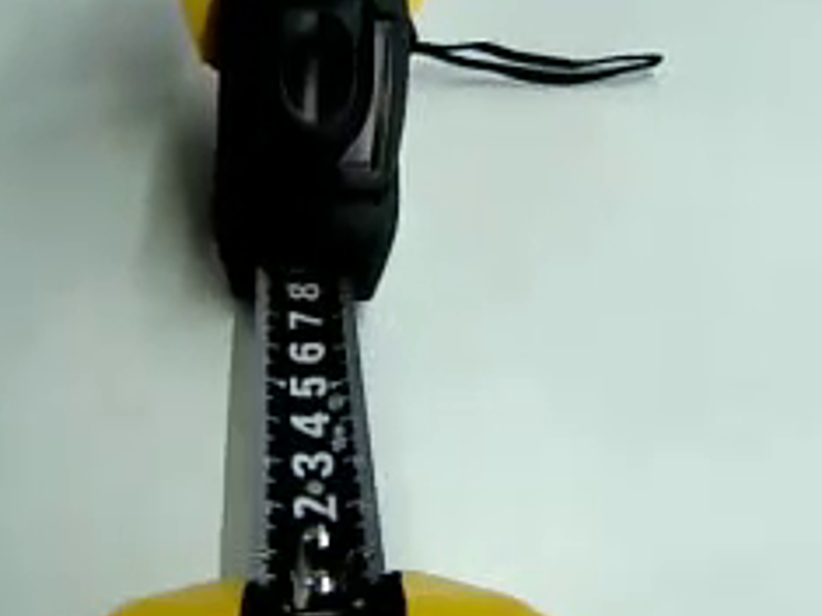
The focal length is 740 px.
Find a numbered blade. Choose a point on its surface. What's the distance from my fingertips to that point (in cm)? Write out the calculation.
Where the fingertips would meet: at (355, 568), depth ~ 12.5 cm
Numbered blade: at (313, 512), depth ~ 12.9 cm
Forward = object depth - fingertip depth = 12.9 - 12.5 = 0.4 cm
Right of the fingertips ~ -0.8 cm
Down from the fingertips ~ -1.0 cm
Distance = sqrt(forward**2 + right**2 + down**2) = sqrt(0.4**2 + (-0.8)**2 + (-1.0)**2) = 1.3 cm
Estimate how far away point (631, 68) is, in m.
0.316
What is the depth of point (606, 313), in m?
0.203
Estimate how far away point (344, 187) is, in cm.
17.7
